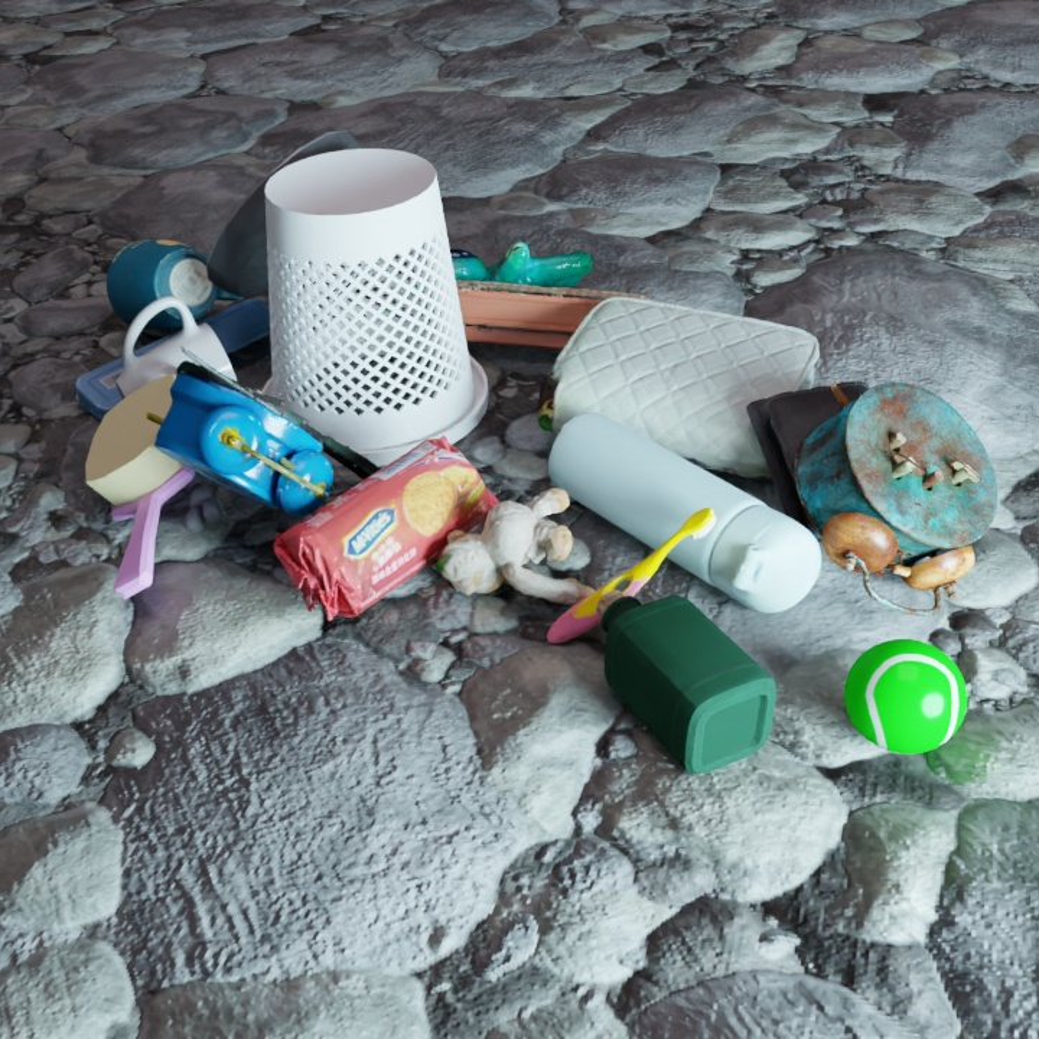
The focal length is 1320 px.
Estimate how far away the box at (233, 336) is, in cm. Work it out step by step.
Edge pixels: (78, 402), (268, 313)
Actual span across the view ≈ 19.1 cm
Apparent span = √((268 − 78)² + (402 − 313)²) = 210 px
Distance = focal length × actual span ÷ apparent span = 1320 × 19.1 ÷ 210 = 120.1 cm
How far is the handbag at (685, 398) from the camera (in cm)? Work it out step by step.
Edge pixels: (569, 338), (808, 388)
Actual span across the view ≈ 19.2 cm
Apparent span = √((808 − 569)² + (388 − 338)²) = 244 px
Distance = focal length × actual span ÷ apparent span = 1320 × 19.2 ÷ 244 = 103.9 cm
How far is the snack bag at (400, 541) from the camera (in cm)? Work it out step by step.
Edge pixels: (296, 588), (476, 468)
Actual span across the view ≈ 15.1 cm
Apparent span = √((476 − 296)² + (588 − 468)²) = 216 px
Distance = focal length × actual span ÷ apparent span = 1320 × 15.1 ÷ 216 = 92.3 cm
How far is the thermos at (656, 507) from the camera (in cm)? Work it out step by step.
Edge pixels: (554, 438), (813, 586)
Actual span across the view ≈ 20.7 cm
Apparent span = √((813 − 554)² + (586 − 438)²) = 298 px
Distance = focal length × actual span ÷ apparent span = 1320 × 20.7 ÷ 298 = 91.7 cm
